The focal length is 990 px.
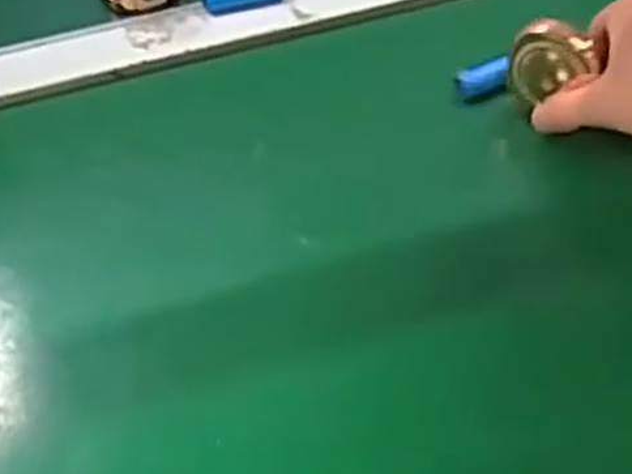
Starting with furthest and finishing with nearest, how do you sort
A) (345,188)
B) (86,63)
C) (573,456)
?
(86,63) → (345,188) → (573,456)

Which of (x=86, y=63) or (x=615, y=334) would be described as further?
(x=86, y=63)

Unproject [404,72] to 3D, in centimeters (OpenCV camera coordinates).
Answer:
(4.9, -9.3, 56.6)

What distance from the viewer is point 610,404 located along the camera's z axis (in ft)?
1.570

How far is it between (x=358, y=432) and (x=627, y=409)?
5.00 inches

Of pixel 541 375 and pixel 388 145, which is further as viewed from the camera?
pixel 388 145

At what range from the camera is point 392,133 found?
0.548 m

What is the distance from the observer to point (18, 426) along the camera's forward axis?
0.446 m

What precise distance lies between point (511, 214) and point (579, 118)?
60mm

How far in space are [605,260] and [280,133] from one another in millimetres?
181

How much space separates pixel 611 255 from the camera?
50.5 cm

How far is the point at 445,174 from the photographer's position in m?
0.541

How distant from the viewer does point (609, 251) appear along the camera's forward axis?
50.6cm

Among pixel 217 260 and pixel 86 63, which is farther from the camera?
pixel 86 63

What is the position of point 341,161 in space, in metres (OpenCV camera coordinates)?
(0.013, -0.041, 0.537)

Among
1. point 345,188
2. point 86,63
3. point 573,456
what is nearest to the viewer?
point 573,456

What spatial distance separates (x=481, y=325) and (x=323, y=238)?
0.301 ft

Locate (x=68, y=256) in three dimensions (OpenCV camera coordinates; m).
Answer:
(-0.130, 0.010, 0.511)

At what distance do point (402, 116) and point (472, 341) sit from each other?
0.443ft

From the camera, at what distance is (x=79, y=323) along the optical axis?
1.572 ft

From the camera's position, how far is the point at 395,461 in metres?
0.480

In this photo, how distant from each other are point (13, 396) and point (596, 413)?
0.277 m

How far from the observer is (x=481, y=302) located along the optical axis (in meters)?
0.505
